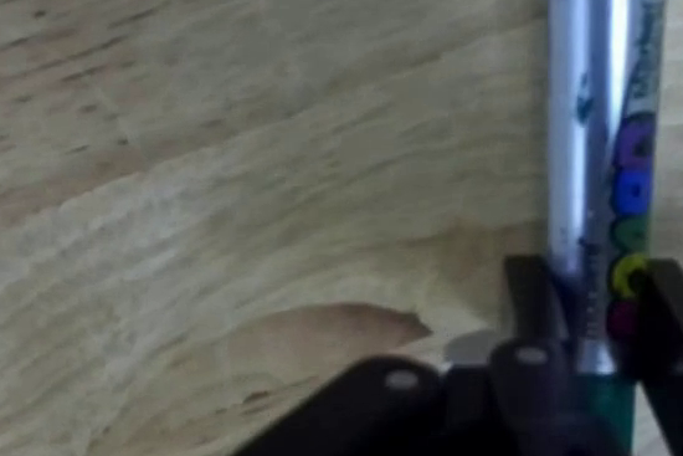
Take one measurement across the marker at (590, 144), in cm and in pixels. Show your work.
True span ≈ 1.8 cm
Edge pixels: (547, 143), (654, 147)
Span in pixels = √((654 - 547)² + (147 - 143)²) = 107 px
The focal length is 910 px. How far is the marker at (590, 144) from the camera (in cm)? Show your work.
Distance = focal length · true span / span in pixels = 910 · 1.8 / 107 = 15.3 cm
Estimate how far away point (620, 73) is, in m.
0.14
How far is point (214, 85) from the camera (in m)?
0.17
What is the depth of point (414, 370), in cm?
12.1
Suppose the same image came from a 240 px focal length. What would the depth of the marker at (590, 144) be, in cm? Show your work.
Distance = focal length · true span / span in pixels = 240 · 1.8 / 107 = 4.0 cm
